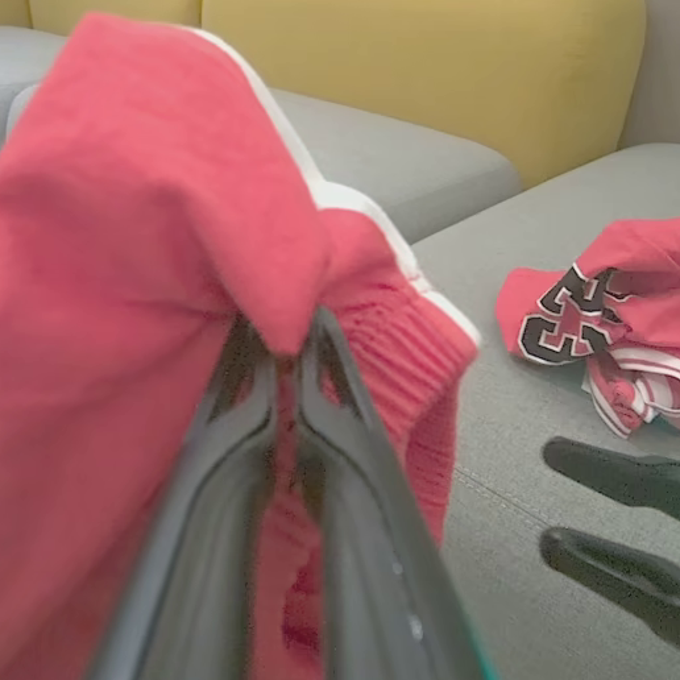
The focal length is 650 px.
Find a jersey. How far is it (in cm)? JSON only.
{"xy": [629, 318], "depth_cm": 46.2}
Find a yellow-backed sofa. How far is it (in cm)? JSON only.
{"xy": [414, 29], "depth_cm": 138.8}
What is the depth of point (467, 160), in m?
1.155
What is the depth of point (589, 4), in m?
1.168
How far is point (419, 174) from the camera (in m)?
1.062
